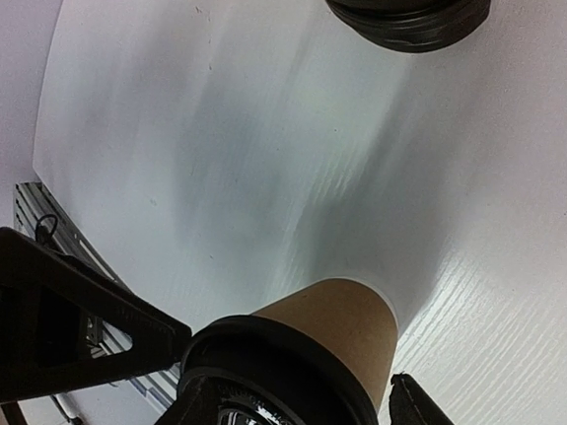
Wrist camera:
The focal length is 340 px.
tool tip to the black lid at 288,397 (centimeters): 0.4
